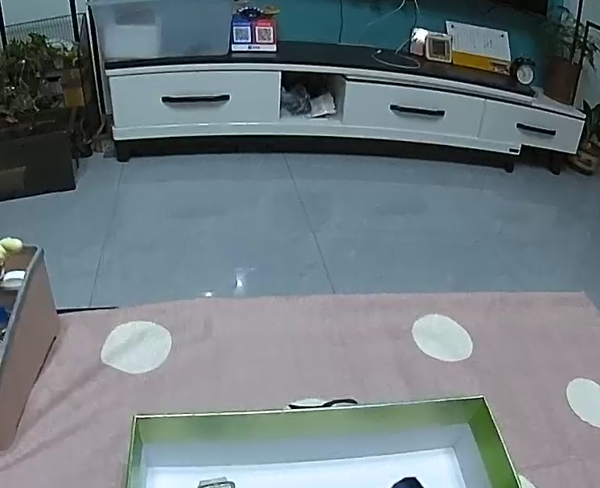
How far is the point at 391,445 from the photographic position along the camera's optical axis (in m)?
0.382

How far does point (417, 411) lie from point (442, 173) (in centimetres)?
173.7

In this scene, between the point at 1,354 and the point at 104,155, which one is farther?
the point at 104,155

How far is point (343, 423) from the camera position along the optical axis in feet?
1.155

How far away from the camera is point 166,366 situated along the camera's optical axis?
1.454 feet

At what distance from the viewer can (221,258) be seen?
4.373 feet

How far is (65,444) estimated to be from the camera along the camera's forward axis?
1.166ft

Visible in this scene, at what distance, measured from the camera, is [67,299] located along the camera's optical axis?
3.713 ft

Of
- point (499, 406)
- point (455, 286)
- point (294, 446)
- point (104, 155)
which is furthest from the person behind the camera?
point (104, 155)

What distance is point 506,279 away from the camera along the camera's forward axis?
4.743 feet

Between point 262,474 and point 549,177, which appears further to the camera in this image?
point 549,177

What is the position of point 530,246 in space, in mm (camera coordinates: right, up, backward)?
(823, 25, -1626)

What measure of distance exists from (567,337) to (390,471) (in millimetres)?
328

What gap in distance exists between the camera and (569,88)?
205.7cm

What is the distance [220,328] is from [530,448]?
33.7 cm

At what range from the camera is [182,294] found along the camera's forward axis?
1195 mm

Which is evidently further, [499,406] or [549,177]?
[549,177]

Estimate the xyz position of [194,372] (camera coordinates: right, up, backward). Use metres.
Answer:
(-0.098, -0.119, -0.442)

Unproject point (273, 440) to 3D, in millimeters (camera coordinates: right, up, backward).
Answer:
(-16, -145, -349)

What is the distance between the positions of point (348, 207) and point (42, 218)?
3.264ft

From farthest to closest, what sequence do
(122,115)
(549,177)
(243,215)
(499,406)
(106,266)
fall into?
(549,177) → (122,115) → (243,215) → (106,266) → (499,406)

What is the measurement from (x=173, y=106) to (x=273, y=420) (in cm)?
153.3

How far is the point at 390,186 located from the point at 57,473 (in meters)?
1.617
